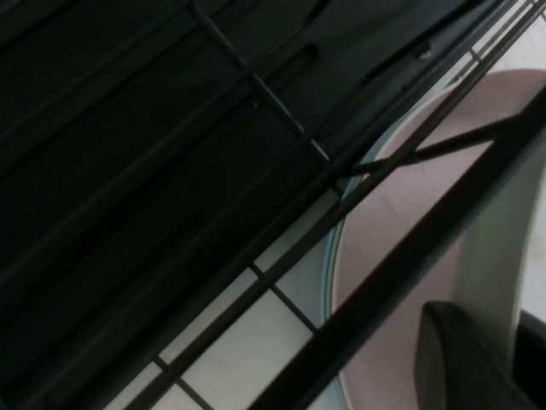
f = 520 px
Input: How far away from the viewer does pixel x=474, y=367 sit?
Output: 0.086 m
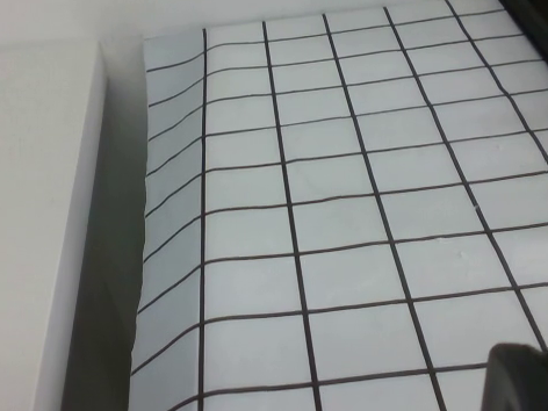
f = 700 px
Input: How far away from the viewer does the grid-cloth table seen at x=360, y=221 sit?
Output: 0.483 m
